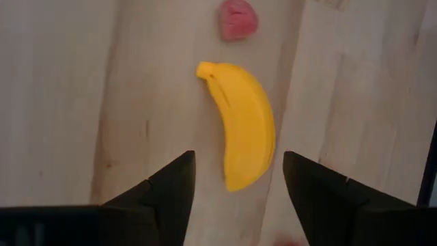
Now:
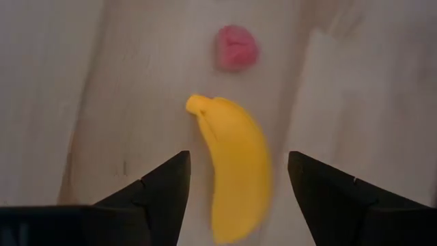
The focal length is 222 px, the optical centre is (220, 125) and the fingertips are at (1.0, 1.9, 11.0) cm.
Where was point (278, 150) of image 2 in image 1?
[280, 111]
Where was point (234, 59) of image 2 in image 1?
[236, 29]
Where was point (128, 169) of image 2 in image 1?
[150, 129]
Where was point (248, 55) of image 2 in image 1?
[249, 24]
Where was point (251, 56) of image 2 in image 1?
[251, 25]
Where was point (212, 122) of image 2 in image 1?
[220, 83]
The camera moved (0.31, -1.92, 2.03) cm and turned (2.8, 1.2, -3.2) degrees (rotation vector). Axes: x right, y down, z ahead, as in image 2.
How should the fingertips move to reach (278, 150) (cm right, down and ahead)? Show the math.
Match in image 1: (280, 111)
Lens distortion: small
With the camera's turn undone = (280, 111) rotated by (-2.8, -1.2, 3.2) degrees = (275, 125)
Shift in y = 125 - 150 = -25 px
Pixels from centre = 125 - 125 = 0 px
Depth = (focal length × move down - pixels from centre × move ahead) / shift = (222 × (-1.92) - 0 × 2.03) / (-25) = (-426.24 - 0) / (-25) = -426.24 / (-25) = 17.0 cm
Right of the camera = (x - centre x) × depth / focal length = (278 - 220) × 17.0 / 222 = 4.4 cm
Down from the camera = (y - centre y) × depth / focal length = (150 - 125) × 17.0 / 222 = 1.9 cm
Offset = (right, down, depth) - fingertips = (4.4, 1.9, 17.0) - (1.0, 1.9, 11.0) = (3.4, 0.0, 6.0) cm
Would closing now pinch that exact spot? no
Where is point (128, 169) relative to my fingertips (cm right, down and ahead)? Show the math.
Match in image 1: (150, 129)
Lens distortion: small
With the camera's turn undone = (150, 129) rotated by (-2.8, -1.2, 3.2) degrees = (144, 136)
Shift in y = 136 - 169 = -33 px
Pixels from centre = 136 - 125 = 11 px
Depth = (focal length × move down - pixels from centre × move ahead) / shift = (222 × (-1.92) - 11 × 2.03) / (-33) = (-426.24 - 22.33) / (-33) = -448.57 / (-33) = 13.6 cm
Right of the camera = (x - centre x) × depth / focal length = (128 - 220) × 13.6 / 222 = -5.6 cm
Down from the camera = (y - centre y) × depth / focal length = (169 - 125) × 13.6 / 222 = 2.7 cm
Offset = (right, down, depth) - fingertips = (-5.6, 2.7, 13.6) - (1.0, 1.9, 11.0) = (-6.6, 0.8, 2.6) cm
Would closing now pinch that exact spot? no
